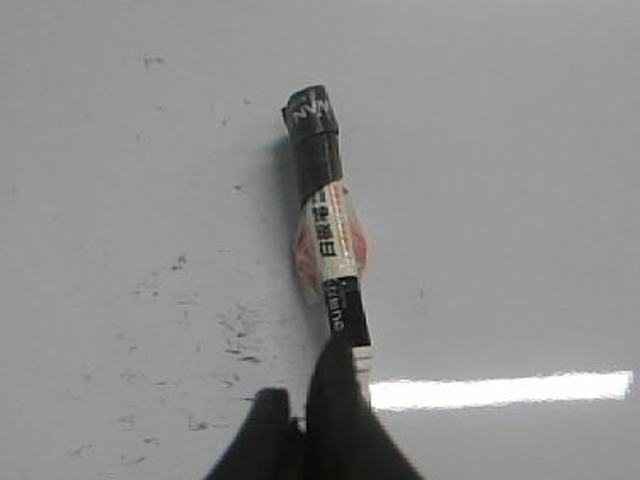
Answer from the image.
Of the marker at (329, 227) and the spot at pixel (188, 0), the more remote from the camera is the spot at pixel (188, 0).
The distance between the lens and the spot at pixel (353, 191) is 35.6 cm.
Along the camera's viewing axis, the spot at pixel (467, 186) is 35.8 cm out.
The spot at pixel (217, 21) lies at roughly 37.2 cm from the camera.
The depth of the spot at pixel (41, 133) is 35.8 cm.
